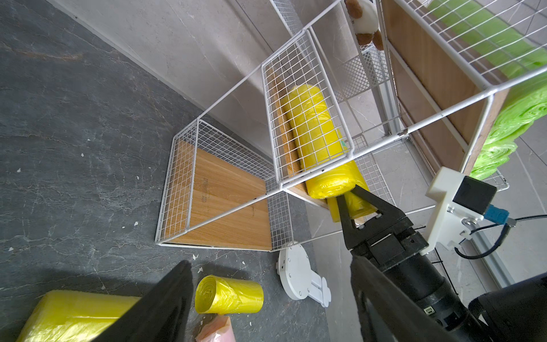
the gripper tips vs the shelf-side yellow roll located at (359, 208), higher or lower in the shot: lower
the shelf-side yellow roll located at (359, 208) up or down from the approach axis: down
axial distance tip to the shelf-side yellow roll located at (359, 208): 10.7 cm
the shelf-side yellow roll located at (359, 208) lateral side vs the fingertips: right
